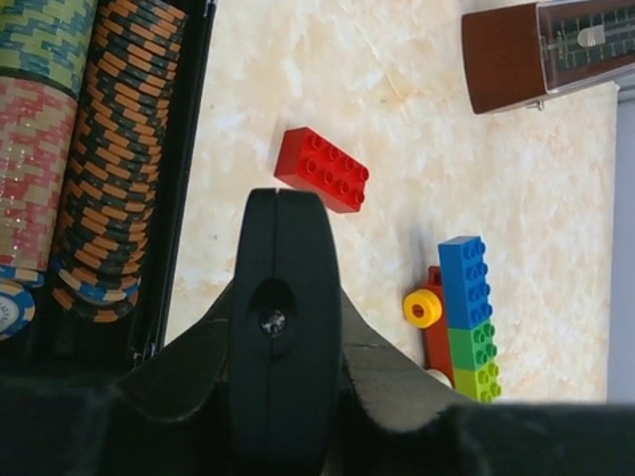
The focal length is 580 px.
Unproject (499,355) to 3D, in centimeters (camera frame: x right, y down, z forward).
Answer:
(17.5, 11.3, 56.9)

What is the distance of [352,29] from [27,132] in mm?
274

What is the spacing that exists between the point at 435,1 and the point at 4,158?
413mm

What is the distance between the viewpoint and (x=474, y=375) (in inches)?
17.19

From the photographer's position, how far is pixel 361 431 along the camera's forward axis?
0.072 meters

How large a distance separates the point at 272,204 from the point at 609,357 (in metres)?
0.843

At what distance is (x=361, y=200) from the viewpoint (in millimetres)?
379

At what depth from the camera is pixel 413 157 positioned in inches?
18.29

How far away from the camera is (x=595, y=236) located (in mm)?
780

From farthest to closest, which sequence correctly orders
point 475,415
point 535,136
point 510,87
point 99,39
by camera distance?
point 535,136, point 510,87, point 99,39, point 475,415

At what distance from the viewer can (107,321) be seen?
0.762ft

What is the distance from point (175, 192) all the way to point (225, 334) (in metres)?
0.167

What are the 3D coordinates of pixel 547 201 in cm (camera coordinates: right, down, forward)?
(26.0, -4.2, 66.4)

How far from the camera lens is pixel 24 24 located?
0.653 feet

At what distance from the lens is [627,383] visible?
2.755 ft

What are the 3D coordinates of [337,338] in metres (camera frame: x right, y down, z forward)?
(0.003, 0.014, 0.081)

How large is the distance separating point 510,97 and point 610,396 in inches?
20.62

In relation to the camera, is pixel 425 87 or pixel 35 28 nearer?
pixel 35 28

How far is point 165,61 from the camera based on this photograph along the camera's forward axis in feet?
0.812

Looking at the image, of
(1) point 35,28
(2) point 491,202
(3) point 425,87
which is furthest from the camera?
(2) point 491,202

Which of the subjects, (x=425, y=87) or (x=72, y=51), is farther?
(x=425, y=87)

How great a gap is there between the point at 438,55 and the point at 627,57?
14.8cm

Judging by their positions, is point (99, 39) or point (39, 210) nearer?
point (39, 210)
